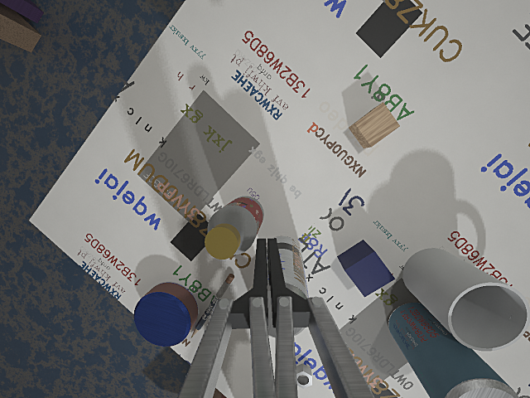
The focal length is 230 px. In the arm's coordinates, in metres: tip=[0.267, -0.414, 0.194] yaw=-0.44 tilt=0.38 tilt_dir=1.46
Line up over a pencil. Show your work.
Pencil: pixel (211, 304)
Spot straight below the gripper: (277, 203)
Gap right in the picture ≈ -0.098 m
Gap up in the picture ≈ -0.152 m
Picture right, in the arm's axes = (cos(yaw), sin(yaw)) = (cos(-0.44), sin(-0.44)) = (0.905, -0.426)
Picture up, in the arm's axes = (-sin(yaw), cos(yaw)) = (0.426, 0.905)
Move = gap right × picture right + gap up × picture up = -0.098 × (0.905, -0.426) + (-0.152) × (0.426, 0.905) = (-0.153, -0.096) m
Goal = tip + move = (0.267, -0.414) + (-0.153, -0.096) = (0.114, -0.510) m
Length of the move = √((-0.153)² + (-0.096)²) = 0.181 m
Lined up to begin with (within 0.02 m)? 0.181 ≥ 0.02, so no
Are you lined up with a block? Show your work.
Block: pixel (365, 268)
Spot straight below the gripper: (277, 203)
Gap right in the picture ≈ 0.107 m
Gap up in the picture ≈ -0.070 m
Picture right, in the arm's axes = (cos(yaw), sin(yaw)) = (cos(-0.44), sin(-0.44)) = (0.905, -0.426)
Picture up, in the arm's axes = (-sin(yaw), cos(yaw)) = (0.426, 0.905)
Move = gap right × picture right + gap up × picture up = 0.107 × (0.905, -0.426) + (-0.070) × (0.426, 0.905) = (0.067, -0.109) m
Goal = tip + move = (0.267, -0.414) + (0.067, -0.109) = (0.334, -0.523) m
Length of the move = √(0.067² + (-0.109)²) = 0.128 m
Lined up (within 0.02 m)? 0.128 ≥ 0.02, so no
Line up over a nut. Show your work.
Nut: pixel (305, 379)
Spot straight below the gripper: (277, 203)
Gap right in the picture ≈ 0.043 m
Gap up in the picture ≈ -0.268 m
Picture right, in the arm's axes = (cos(yaw), sin(yaw)) = (cos(-0.44), sin(-0.44)) = (0.905, -0.426)
Picture up, in the arm's axes = (-sin(yaw), cos(yaw)) = (0.426, 0.905)
Move = gap right × picture right + gap up × picture up = 0.043 × (0.905, -0.426) + (-0.268) × (0.426, 0.905) = (-0.075, -0.261) m
Goal = tip + move = (0.267, -0.414) + (-0.075, -0.261) = (0.192, -0.675) m
Length of the move = √((-0.075)² + (-0.261)²) = 0.272 m
Lined up to begin with (within 0.02 m)? 0.272 ≥ 0.02, so no
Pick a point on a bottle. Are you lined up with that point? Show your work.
Bottle: pixel (233, 227)
Spot straight below the gripper: (277, 203)
Gap right in the picture ≈ -0.035 m
Gap up in the picture ≈ -0.005 m
Picture right, in the arm's axes = (cos(yaw), sin(yaw)) = (cos(-0.44), sin(-0.44)) = (0.905, -0.426)
Picture up, in the arm's axes = (-sin(yaw), cos(yaw)) = (0.426, 0.905)
Move = gap right × picture right + gap up × picture up = -0.035 × (0.905, -0.426) + (-0.005) × (0.426, 0.905) = (-0.034, 0.010) m
Goal = tip + move = (0.267, -0.414) + (-0.034, 0.010) = (0.233, -0.404) m
Length of the move = √((-0.034)² + 0.010²) = 0.035 m
Lined up (within 0.02 m)? 0.035 ≥ 0.02, so no
